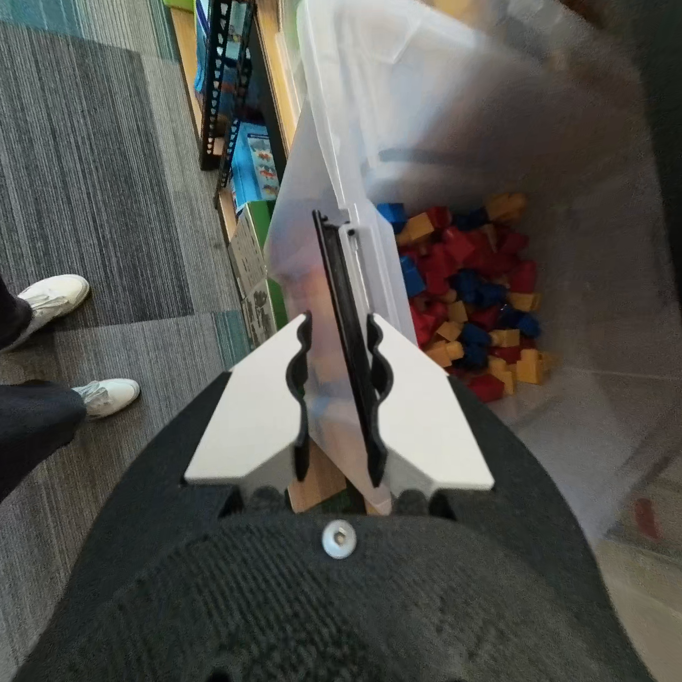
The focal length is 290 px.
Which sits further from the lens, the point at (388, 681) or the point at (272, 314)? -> The point at (272, 314)
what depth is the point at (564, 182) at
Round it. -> 48 cm
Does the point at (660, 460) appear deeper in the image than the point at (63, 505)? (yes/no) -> No
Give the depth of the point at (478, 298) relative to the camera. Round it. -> 51 cm
